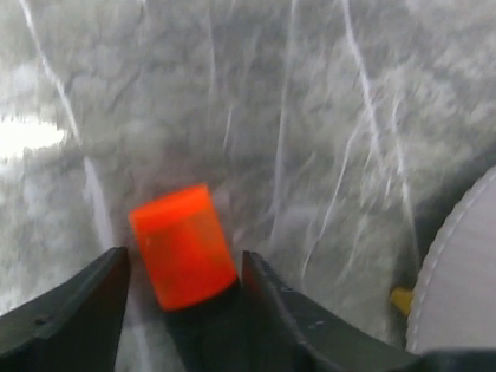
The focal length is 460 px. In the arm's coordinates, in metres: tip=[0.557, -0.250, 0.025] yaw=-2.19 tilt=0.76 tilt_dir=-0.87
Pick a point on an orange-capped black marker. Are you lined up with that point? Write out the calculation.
Orange-capped black marker: pixel (177, 230)
Spot straight below the gripper: (183, 259)
Offset right in the picture ≈ -0.004 m
Offset up in the picture ≈ 0.013 m
Picture right, in the arm's axes = (cos(yaw), sin(yaw)) = (cos(-2.19), sin(-2.19)) = (-0.580, -0.814)
Picture up, in the arm's axes = (-sin(yaw), cos(yaw)) = (0.814, -0.580)
Move = offset right * picture right + offset up * picture up = -0.004 * (-0.580, -0.814) + 0.013 * (0.814, -0.580) = (0.013, -0.004) m
Goal = tip + move = (0.557, -0.250) + (0.013, -0.004) = (0.570, -0.254) m
Length of the move = sqrt(0.013^2 + (-0.004)^2) = 0.014 m
Lined up (within 0.02 m)? 0.014 < 0.02, so yes
